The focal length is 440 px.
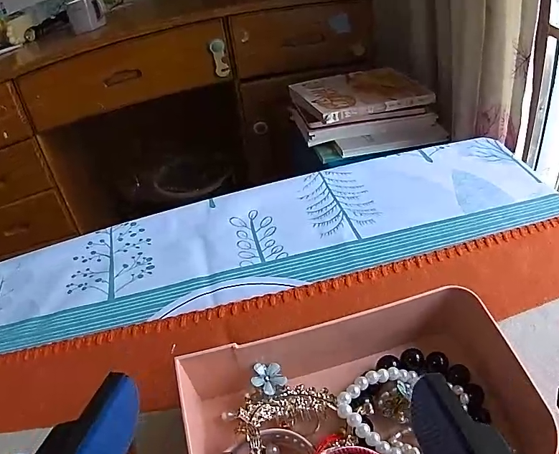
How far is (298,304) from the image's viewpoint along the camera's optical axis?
30.8 centimetres

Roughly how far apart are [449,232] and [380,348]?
0.457ft

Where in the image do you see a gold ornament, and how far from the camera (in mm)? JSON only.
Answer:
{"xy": [283, 412], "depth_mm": 232}

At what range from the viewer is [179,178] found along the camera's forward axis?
1.266 m

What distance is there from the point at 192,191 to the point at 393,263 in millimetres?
956

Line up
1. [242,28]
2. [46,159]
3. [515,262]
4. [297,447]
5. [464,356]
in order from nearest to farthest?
1. [297,447]
2. [464,356]
3. [515,262]
4. [242,28]
5. [46,159]

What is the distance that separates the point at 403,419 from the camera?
0.224 meters

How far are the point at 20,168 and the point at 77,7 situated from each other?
42.0cm

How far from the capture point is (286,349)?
9.46 inches

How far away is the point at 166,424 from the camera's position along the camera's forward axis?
9.69 inches

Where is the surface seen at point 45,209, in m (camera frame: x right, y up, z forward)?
(-0.611, 0.056, 1.044)

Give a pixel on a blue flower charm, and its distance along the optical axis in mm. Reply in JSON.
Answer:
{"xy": [268, 373], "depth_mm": 241}

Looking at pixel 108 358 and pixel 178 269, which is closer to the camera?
pixel 108 358

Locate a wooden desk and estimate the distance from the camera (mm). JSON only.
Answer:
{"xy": [128, 82], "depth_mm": 915}

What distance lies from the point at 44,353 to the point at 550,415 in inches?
13.41

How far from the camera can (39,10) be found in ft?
3.807

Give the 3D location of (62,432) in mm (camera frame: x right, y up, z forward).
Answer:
(-48, -44, 81)

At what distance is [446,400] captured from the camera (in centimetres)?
9.4

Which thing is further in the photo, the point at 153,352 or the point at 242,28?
the point at 242,28

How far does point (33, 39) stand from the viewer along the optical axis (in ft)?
3.542

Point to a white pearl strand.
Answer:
[372,425]
